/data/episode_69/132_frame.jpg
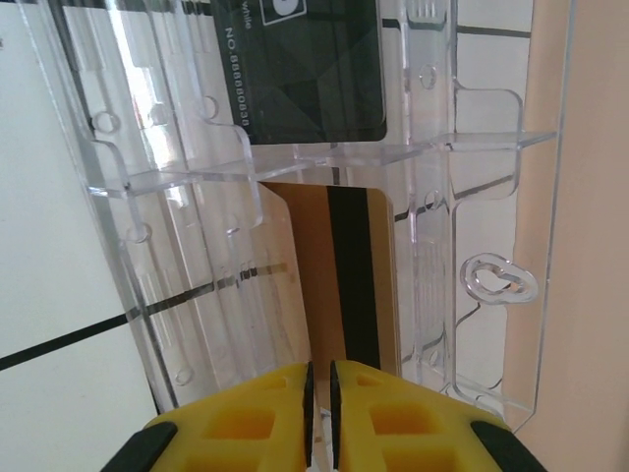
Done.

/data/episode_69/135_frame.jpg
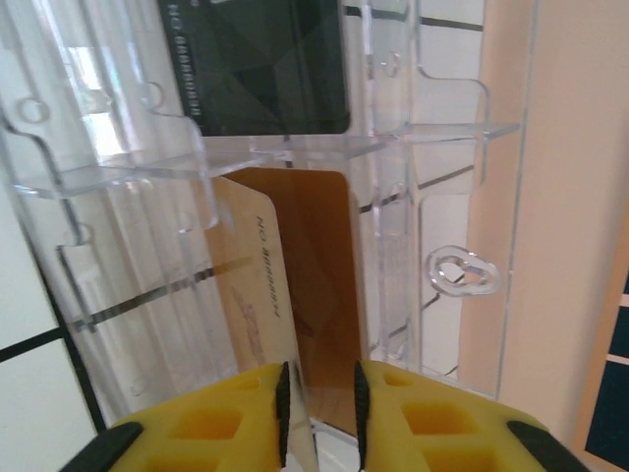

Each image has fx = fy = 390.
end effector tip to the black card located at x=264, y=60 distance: 8 centimeters.
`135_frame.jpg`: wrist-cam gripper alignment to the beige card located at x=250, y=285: 2 centimeters to the left, 1 centimeter up.
